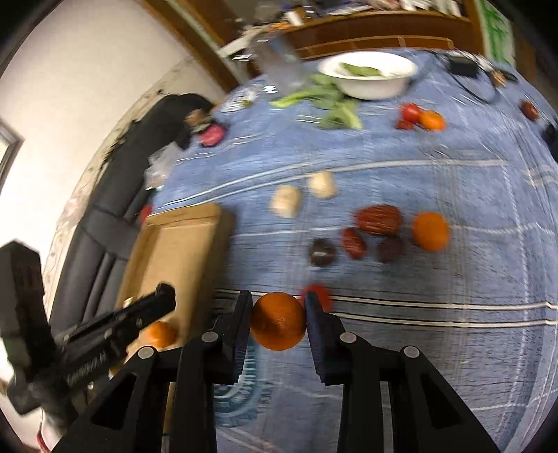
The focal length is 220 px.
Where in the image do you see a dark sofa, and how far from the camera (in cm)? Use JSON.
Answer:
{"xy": [115, 195], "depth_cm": 88.1}

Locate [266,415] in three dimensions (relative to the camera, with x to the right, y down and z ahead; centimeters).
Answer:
(-0.8, 16.2, 14.9)

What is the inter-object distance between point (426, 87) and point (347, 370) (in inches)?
15.51

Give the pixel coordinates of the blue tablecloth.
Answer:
[444, 357]

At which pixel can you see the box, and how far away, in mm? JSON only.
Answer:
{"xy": [178, 251], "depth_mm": 312}

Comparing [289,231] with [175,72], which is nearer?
[289,231]

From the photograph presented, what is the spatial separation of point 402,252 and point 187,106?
1.348 m

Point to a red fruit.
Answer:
(319, 294)

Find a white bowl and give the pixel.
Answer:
(369,75)

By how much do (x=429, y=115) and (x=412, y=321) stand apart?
228 millimetres

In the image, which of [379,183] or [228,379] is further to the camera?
[379,183]

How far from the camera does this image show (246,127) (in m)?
0.389

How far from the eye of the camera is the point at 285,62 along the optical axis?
28.1 cm

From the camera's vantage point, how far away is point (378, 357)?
0.214 ft

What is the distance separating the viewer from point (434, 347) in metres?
0.115

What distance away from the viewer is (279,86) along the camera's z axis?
33.9cm

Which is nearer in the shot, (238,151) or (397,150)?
(397,150)

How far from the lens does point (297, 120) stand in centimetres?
30.3

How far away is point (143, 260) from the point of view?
342 mm

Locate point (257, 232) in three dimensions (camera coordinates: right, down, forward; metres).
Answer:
(-0.021, -0.009, 0.250)

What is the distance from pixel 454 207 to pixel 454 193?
1.6 cm

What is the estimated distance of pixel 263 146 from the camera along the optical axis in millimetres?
324
